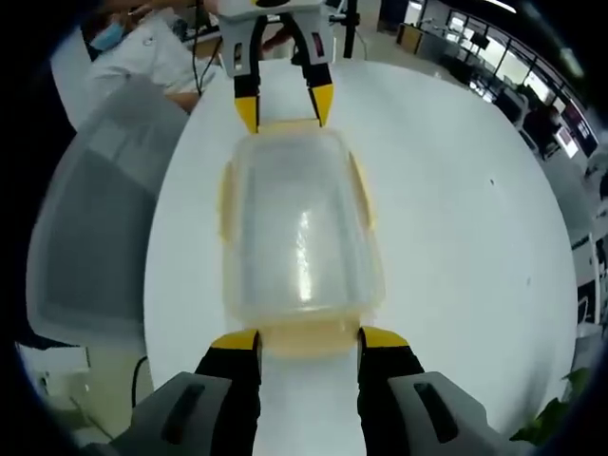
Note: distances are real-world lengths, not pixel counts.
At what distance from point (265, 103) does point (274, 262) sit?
0.308 m

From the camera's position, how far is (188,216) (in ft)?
0.751

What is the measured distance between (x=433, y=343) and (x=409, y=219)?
15.6cm

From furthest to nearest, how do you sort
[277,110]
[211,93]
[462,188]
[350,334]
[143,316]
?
[211,93] → [277,110] → [462,188] → [143,316] → [350,334]

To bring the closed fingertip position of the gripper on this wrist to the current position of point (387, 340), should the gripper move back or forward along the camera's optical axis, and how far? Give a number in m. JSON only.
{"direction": "back", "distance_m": 0.043}

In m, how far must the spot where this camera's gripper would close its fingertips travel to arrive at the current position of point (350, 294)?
0.055

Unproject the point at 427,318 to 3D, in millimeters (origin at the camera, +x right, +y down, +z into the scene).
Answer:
(136, 96, 185)

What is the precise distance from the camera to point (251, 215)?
20.9 centimetres

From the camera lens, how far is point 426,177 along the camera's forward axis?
0.842 ft

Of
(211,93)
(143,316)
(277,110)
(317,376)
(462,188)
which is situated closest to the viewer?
(317,376)

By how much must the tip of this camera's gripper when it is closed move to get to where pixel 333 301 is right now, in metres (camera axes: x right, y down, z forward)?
(0.012, 0.005, 0.045)

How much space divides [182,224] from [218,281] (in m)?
0.094

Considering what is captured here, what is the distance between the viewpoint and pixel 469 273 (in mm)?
202

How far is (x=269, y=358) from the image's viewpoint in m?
0.172

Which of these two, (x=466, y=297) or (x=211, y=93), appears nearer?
(x=466, y=297)

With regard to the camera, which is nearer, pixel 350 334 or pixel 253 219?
pixel 350 334

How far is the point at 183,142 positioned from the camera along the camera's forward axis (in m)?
0.282

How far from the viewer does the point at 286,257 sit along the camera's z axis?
19.1 centimetres

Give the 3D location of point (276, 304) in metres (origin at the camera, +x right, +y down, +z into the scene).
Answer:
(-0.028, 0.064, 0.174)

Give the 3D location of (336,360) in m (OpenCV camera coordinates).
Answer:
(0.029, 0.127, 0.172)

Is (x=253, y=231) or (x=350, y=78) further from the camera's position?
(x=350, y=78)

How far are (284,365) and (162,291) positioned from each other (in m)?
0.167

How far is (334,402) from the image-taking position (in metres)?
0.153

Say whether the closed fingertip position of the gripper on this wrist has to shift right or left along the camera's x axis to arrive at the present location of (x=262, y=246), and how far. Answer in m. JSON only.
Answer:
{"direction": "left", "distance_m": 0.056}

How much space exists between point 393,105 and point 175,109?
0.456 metres

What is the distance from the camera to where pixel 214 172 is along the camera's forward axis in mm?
254

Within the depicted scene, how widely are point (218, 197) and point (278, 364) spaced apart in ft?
0.686
